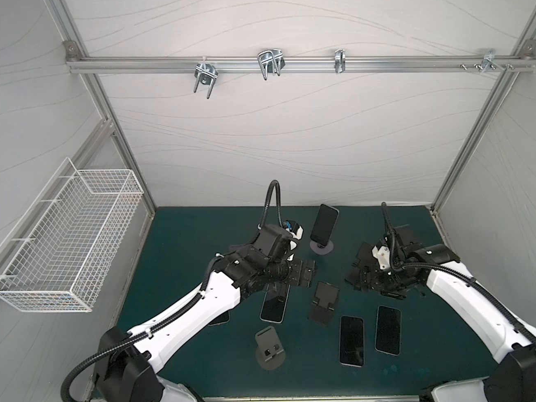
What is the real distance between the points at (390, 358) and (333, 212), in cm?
47.3
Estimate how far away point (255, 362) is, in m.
0.850
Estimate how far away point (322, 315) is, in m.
0.929
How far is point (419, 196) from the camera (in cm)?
124.5
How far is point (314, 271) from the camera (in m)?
0.705
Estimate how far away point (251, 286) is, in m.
0.547
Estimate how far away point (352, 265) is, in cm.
101.1
